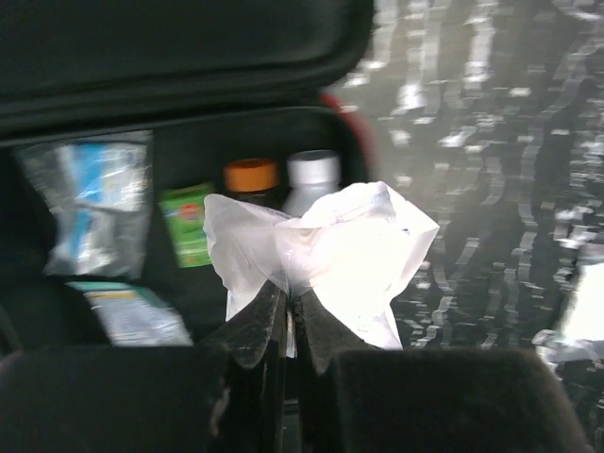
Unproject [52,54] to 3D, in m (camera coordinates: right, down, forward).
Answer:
(-0.112, -0.081, 0.169)

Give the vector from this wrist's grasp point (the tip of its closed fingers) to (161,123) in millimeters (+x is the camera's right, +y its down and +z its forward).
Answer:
(-67, -74, 42)

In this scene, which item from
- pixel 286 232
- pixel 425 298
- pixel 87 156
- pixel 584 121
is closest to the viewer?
pixel 286 232

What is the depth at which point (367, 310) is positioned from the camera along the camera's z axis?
6.18 inches

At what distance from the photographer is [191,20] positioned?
168 mm

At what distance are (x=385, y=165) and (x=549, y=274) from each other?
0.636 feet

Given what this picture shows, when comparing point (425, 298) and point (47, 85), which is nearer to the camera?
point (47, 85)

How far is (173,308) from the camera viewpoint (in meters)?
0.321

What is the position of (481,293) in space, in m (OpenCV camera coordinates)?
(0.174, 0.060, 0.344)

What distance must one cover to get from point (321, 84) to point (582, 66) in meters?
0.216

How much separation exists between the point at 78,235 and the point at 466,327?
355mm

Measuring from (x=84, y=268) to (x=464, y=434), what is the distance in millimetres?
315

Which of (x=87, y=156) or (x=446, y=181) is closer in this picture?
(x=87, y=156)

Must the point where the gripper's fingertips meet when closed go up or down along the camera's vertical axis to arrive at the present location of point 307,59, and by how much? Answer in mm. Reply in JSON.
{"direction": "up", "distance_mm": 96}

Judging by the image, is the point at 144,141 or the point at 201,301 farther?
the point at 201,301

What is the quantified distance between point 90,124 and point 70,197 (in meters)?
0.096

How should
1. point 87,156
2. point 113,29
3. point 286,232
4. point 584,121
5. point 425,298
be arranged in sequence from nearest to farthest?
point 286,232
point 113,29
point 87,156
point 584,121
point 425,298

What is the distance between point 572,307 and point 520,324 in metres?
0.049

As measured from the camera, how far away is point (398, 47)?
9.93 inches

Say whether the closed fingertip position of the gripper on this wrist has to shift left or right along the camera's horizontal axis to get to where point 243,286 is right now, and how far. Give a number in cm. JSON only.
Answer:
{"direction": "left", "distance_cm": 1.9}

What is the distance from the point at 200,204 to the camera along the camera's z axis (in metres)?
0.266

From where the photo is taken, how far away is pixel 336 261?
140 mm

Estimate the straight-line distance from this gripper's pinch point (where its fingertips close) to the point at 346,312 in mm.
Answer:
28

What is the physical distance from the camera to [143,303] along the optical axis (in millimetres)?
306

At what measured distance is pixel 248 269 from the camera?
14.1 cm

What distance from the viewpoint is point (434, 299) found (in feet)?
1.135

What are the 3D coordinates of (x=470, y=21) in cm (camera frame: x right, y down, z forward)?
(11.8, -14.0, 24.6)
